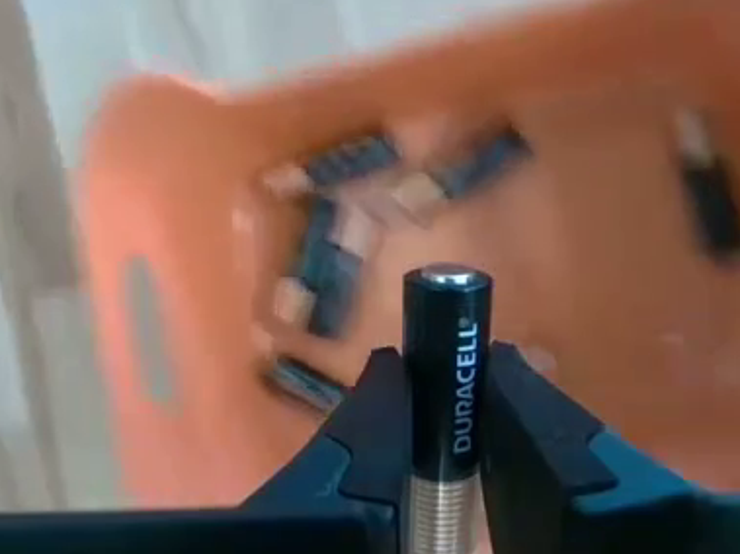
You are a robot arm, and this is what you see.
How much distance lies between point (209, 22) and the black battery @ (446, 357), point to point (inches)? 8.6 inches
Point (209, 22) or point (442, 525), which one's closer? Point (442, 525)
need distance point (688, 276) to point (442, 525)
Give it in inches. 6.3 inches
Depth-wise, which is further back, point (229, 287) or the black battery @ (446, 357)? Point (229, 287)
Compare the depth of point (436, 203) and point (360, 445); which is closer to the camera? Point (360, 445)
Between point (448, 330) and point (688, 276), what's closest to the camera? Point (448, 330)
